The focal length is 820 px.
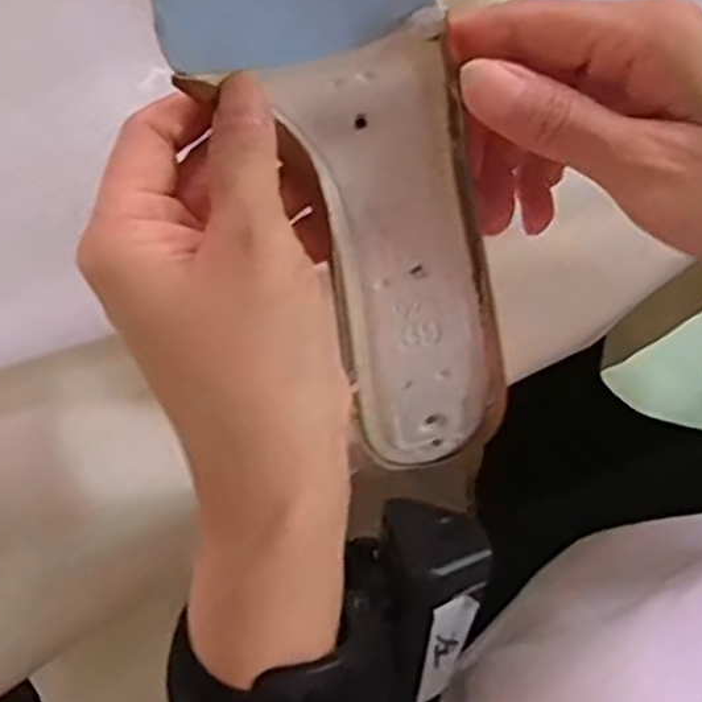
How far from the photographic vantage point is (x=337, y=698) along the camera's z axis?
0.805ft

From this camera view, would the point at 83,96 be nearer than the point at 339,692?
No

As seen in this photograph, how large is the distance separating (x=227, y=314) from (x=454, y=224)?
86mm

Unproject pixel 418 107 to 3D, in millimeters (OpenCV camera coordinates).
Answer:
(20, -73, 239)

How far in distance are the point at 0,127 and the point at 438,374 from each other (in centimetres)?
18.8

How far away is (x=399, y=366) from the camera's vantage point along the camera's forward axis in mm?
272

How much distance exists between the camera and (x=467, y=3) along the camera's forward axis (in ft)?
0.917

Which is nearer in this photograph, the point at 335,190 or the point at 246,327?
the point at 246,327

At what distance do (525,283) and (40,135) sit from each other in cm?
19.5

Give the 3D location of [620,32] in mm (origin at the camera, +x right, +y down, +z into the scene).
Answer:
(71, -84, 210)

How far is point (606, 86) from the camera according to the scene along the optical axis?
8.76 inches

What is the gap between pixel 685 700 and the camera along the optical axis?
217 mm

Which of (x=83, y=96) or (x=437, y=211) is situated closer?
(x=437, y=211)

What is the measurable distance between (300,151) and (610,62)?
0.292ft

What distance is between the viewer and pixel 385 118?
0.788 feet

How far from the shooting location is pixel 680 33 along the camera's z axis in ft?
0.674

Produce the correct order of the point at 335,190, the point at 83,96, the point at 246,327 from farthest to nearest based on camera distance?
the point at 83,96 → the point at 335,190 → the point at 246,327

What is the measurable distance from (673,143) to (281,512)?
13.4 centimetres

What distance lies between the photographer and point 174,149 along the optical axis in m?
0.228

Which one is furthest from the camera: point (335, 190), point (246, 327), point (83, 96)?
point (83, 96)

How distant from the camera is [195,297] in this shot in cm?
19.7

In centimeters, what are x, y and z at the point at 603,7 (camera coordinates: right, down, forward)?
(6.8, -9.2, 21.3)

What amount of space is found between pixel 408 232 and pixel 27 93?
0.540 feet
